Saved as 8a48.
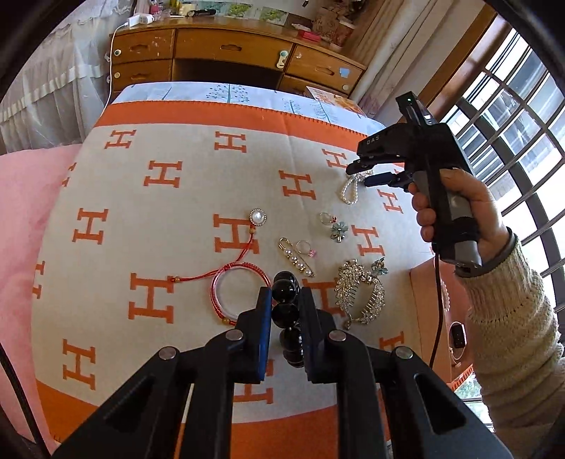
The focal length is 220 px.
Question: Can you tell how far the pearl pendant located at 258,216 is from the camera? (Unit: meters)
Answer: 0.240 m

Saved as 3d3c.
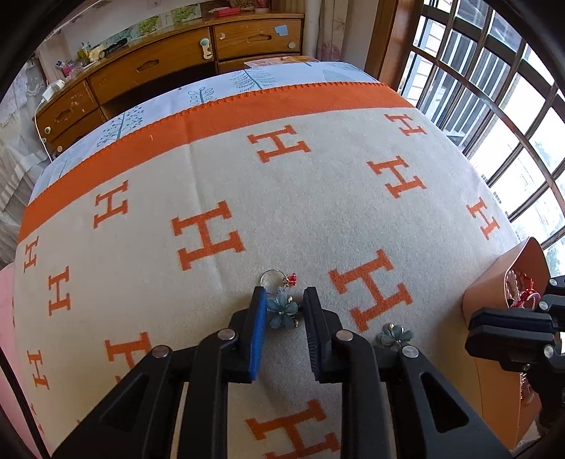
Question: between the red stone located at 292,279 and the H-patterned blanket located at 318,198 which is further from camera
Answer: The H-patterned blanket

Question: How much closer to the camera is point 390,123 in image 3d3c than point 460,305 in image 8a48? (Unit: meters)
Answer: 0.058 m

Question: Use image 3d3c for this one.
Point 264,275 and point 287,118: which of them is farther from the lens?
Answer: Point 287,118

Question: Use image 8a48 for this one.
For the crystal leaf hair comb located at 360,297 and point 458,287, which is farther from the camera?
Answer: Point 458,287

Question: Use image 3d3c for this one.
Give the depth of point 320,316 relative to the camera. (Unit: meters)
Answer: 0.092 m

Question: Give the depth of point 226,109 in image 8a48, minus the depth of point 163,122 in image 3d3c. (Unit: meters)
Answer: 0.107 m

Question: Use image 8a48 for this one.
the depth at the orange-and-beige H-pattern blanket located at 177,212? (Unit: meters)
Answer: 0.213 m

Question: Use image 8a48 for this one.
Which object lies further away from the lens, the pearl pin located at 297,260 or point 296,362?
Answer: The pearl pin located at 297,260

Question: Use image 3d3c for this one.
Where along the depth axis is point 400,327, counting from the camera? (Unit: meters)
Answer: 0.116 m

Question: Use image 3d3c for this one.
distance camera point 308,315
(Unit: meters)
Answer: 0.098 m

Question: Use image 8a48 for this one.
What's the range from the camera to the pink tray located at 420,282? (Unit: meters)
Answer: 0.252 m

